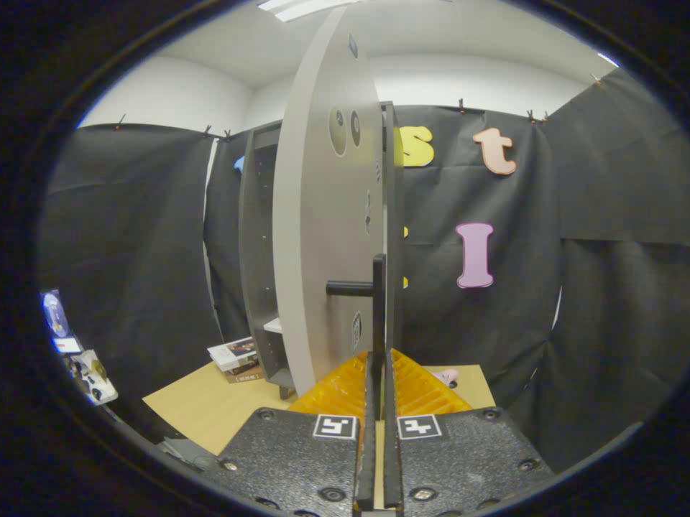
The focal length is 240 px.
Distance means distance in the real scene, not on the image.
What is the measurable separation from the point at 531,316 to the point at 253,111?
2.78 m

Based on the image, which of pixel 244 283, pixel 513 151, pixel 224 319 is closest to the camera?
pixel 244 283

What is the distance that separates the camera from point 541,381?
2.201 ft

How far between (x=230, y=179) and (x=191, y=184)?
24.9 centimetres

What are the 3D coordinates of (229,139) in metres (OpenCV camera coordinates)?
(-0.740, -0.836, 1.148)

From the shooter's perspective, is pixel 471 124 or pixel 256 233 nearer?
pixel 256 233

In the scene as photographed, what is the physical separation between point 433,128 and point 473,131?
7.33 inches

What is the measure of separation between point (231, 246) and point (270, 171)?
0.66 metres

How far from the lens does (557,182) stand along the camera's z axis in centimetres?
65.8

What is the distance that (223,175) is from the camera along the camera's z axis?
114.6 cm

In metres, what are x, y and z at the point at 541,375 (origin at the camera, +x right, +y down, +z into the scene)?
(0.918, 0.649, 0.686)

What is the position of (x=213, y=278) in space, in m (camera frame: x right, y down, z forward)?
(-0.767, 0.120, 1.206)

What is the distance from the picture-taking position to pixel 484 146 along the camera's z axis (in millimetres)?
779

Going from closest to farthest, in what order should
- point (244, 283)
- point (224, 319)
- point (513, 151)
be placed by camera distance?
point (244, 283) → point (513, 151) → point (224, 319)

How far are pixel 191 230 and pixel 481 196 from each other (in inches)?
56.59

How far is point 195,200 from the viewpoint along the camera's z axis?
1.11 metres

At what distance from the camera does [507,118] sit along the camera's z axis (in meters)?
0.71

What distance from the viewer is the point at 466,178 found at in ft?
2.70

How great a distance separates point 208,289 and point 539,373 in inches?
72.06

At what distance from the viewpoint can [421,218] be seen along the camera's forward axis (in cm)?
91.2

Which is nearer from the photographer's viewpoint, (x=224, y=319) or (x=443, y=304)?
(x=443, y=304)

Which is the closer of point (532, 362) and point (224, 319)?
point (532, 362)

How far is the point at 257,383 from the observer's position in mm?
727
